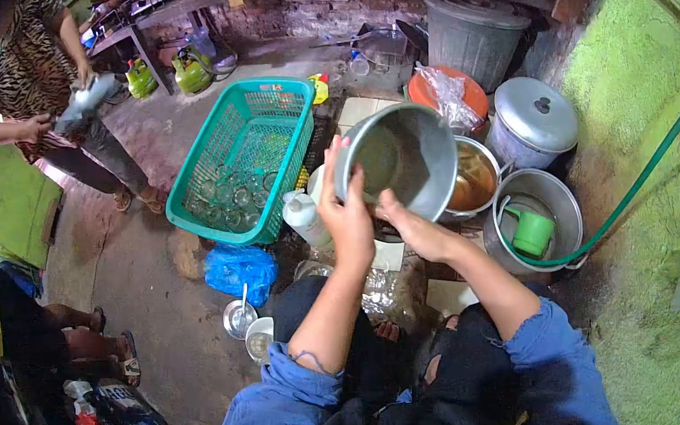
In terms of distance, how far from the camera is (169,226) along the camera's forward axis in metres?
1.007

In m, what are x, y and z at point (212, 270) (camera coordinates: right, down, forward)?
(-0.444, 0.201, 0.857)

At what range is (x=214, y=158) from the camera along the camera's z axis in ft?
3.222

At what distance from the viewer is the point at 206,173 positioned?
3.172 ft

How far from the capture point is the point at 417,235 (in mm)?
322

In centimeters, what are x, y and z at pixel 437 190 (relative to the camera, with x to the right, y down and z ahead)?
(15.9, -3.6, 42.8)

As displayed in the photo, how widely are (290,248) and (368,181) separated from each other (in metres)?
0.519

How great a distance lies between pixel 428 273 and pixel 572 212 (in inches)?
22.15

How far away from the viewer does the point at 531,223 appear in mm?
738

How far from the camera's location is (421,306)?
2.824 ft

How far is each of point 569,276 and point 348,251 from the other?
856 mm

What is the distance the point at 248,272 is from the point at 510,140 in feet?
3.156

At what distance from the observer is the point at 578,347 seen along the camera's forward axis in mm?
213

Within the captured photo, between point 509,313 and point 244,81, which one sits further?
point 244,81

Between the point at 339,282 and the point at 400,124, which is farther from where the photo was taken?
the point at 400,124

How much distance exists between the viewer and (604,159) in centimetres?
52.2

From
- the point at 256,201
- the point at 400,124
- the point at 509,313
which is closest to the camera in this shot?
the point at 509,313

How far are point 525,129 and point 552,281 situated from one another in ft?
1.907

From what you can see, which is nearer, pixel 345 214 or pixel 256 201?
pixel 345 214

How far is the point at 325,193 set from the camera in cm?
34.0

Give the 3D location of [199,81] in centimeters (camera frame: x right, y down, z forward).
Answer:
(-83.3, -72.1, 128.2)

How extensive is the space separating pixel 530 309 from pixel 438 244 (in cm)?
15.1

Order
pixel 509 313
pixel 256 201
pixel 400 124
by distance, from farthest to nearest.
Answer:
pixel 256 201, pixel 400 124, pixel 509 313
